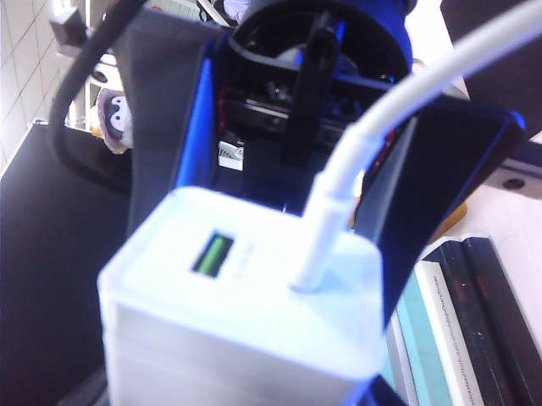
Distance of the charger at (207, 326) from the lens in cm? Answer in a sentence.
In camera coordinates, the charger at (207, 326) has a depth of 5.7 cm.
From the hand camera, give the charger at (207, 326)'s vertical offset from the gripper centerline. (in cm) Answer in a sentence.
In the gripper's frame, the charger at (207, 326) sits relative to its pointing line, up or down, at 3.6 cm up.
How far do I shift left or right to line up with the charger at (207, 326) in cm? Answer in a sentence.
I need to move sideways to line up with the charger at (207, 326), and the move is 0.1 cm left.
